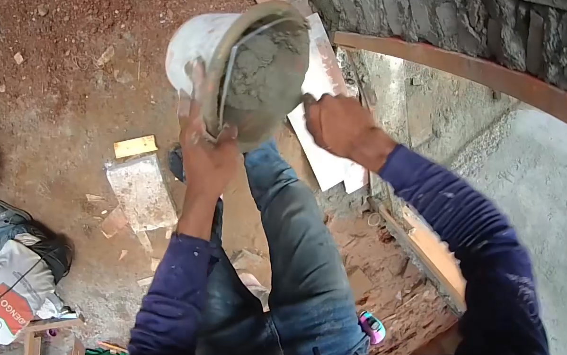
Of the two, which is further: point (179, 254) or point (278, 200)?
point (278, 200)

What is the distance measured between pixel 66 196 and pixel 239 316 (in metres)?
0.944

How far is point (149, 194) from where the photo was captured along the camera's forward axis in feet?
3.278

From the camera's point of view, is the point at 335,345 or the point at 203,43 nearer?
the point at 203,43

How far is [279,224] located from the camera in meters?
0.635

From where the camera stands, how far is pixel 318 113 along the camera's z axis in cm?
41.7

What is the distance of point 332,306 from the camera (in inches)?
19.74

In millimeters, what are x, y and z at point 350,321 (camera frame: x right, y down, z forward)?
(135, 272, 495)

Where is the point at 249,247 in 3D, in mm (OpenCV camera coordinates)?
(-153, 321, 1305)

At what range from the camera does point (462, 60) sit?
1.397 ft

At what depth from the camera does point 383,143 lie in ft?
1.254

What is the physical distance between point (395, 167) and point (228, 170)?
0.216m

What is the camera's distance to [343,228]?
151.0cm

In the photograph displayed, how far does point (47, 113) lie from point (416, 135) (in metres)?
1.607

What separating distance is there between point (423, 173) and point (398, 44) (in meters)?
0.374

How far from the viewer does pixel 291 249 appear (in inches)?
23.15

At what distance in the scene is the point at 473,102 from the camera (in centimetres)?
141.6

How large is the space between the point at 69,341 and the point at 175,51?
1.966m

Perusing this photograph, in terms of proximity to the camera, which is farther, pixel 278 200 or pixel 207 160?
pixel 278 200

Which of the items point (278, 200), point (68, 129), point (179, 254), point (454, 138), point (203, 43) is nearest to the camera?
point (179, 254)

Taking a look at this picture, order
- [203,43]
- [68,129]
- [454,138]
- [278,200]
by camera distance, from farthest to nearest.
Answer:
[454,138] → [68,129] → [278,200] → [203,43]

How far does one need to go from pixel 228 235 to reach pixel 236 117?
883 mm

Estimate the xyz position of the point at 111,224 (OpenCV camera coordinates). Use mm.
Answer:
(-719, 206, 1065)
